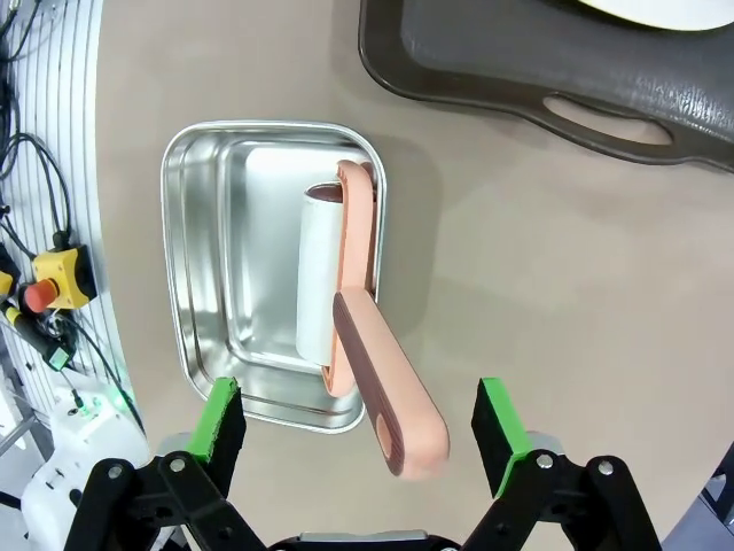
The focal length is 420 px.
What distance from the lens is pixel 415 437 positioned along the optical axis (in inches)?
4.62

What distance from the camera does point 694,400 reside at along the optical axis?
0.256 m

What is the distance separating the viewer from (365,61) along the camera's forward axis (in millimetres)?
196

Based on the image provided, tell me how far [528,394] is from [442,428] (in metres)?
0.190

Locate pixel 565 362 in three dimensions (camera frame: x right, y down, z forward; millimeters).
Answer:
(138, 55, 266)

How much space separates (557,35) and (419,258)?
0.165m

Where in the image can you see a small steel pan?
[208,254]

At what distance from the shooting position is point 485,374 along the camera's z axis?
0.922ft

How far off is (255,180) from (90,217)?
37.1cm

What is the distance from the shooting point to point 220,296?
28.7 centimetres

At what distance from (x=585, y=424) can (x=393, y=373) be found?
225 mm

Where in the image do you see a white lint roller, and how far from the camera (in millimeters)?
(322, 277), 224 millimeters

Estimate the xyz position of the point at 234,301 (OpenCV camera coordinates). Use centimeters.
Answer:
(-9.8, 1.3, 29.4)

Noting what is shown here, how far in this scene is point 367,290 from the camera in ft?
0.704

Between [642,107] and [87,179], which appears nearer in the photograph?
[642,107]

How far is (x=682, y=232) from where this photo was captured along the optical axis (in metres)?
0.218

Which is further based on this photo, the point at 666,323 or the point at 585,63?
the point at 666,323

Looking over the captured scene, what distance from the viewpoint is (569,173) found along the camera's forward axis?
22.4cm

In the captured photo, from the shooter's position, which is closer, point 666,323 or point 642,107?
point 642,107
